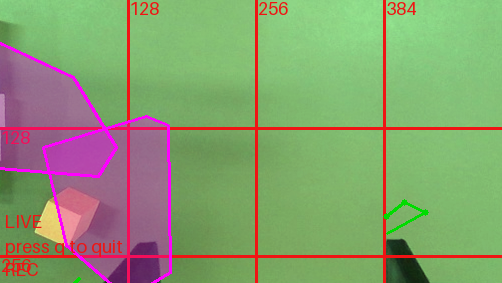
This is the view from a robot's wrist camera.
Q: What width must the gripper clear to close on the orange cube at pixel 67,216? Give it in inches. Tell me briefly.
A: Maybe 3.0 in.
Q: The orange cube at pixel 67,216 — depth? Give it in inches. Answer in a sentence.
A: Its depth is about 24.8 in.
